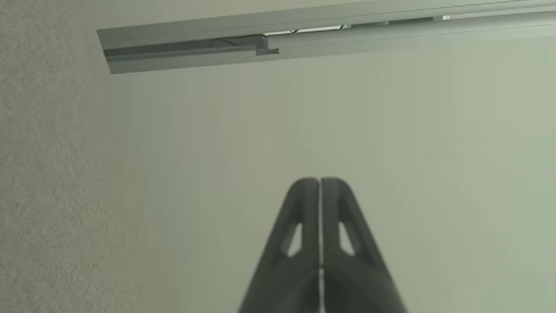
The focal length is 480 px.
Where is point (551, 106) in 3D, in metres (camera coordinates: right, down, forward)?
(0.473, -0.088, 0.786)

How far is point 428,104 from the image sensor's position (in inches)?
30.93

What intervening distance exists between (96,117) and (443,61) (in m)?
0.566

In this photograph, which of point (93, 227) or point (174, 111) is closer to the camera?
point (93, 227)

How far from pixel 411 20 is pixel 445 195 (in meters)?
0.336

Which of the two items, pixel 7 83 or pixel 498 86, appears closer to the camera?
pixel 7 83

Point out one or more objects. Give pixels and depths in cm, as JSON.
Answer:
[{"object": "metal rail", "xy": [524, 18], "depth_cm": 71.6}]

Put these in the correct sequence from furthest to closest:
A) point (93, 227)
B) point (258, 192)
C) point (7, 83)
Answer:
1. point (258, 192)
2. point (93, 227)
3. point (7, 83)

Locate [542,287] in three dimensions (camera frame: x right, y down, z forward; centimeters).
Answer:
(56.9, 28.3, 97.8)

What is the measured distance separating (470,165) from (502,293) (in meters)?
0.341

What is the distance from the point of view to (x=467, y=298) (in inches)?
38.91

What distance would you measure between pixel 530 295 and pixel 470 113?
47.8cm

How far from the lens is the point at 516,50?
743mm

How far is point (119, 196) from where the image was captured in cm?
39.8

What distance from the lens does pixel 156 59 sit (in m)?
0.755

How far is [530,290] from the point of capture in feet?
3.228

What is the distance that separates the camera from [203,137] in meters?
0.815

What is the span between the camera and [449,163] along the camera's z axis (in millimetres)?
838
